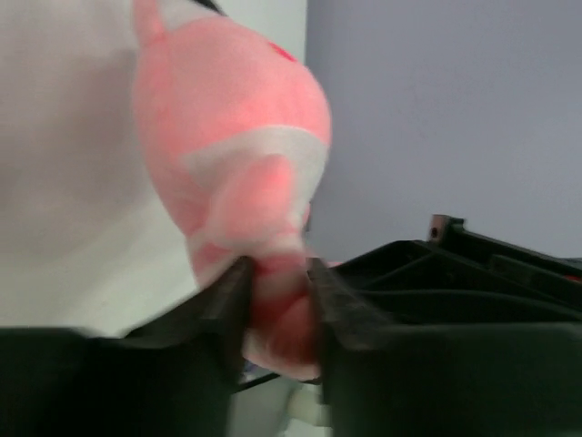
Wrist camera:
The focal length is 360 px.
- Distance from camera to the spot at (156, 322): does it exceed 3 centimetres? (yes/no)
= yes
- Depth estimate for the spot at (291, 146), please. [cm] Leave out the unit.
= 13.9
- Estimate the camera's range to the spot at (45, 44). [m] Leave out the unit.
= 0.165
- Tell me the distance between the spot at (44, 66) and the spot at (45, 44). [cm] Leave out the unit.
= 1.0
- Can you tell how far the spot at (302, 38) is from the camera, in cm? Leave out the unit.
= 49.3
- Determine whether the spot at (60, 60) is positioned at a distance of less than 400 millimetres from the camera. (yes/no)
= yes
